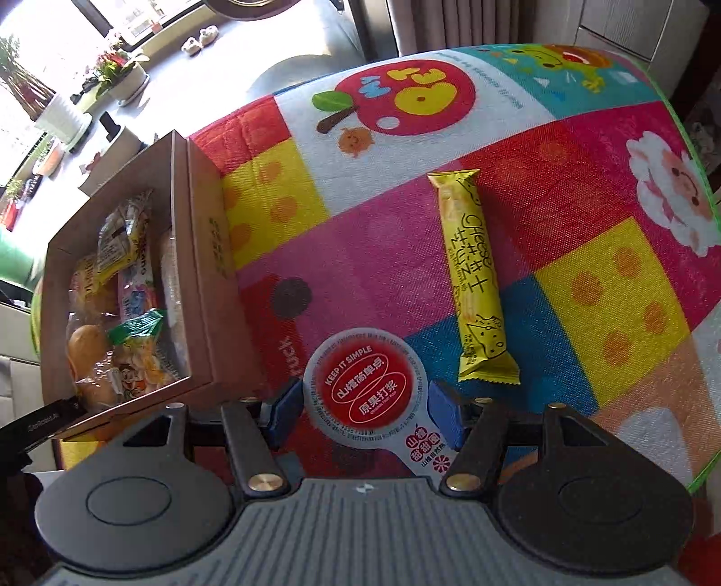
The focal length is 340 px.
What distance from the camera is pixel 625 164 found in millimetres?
184

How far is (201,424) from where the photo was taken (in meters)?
0.082

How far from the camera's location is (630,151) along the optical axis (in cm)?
18.4

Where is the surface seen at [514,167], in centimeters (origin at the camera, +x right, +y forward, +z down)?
(10.1, 20.0, -9.9)

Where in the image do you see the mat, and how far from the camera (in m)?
(586, 253), 0.180 m

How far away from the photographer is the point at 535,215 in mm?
192

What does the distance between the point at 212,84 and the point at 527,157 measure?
56.39 inches

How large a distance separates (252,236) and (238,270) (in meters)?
0.026

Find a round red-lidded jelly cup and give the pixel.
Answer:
[365,388]

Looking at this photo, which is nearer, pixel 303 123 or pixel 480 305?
pixel 480 305

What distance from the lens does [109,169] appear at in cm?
63.4

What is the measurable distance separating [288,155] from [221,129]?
10.1 centimetres

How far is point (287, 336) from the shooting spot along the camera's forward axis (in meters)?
0.207

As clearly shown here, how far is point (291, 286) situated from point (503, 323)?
0.131 metres

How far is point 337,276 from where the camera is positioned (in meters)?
0.209

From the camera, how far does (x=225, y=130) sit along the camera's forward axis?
266 millimetres

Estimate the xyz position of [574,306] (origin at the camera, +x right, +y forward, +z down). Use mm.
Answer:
(126, 177, -2)

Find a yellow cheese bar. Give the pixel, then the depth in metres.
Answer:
[473, 275], 0.173 metres
